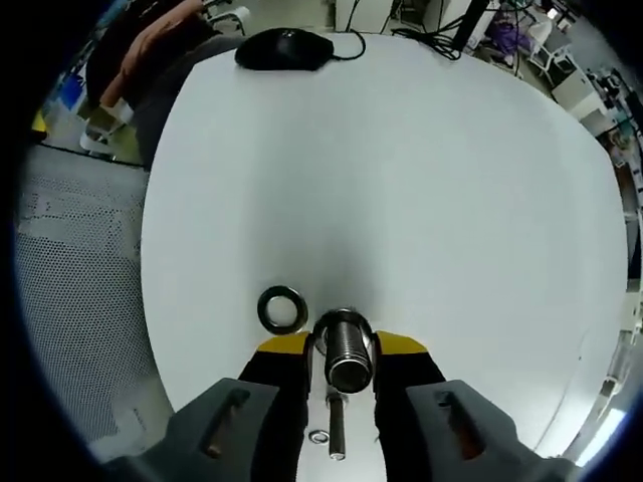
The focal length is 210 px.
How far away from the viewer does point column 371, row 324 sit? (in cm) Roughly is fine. 14
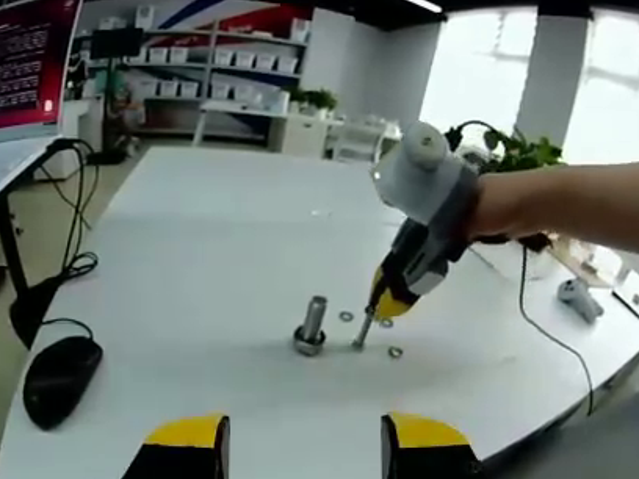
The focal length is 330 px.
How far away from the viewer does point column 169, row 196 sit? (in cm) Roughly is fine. 68
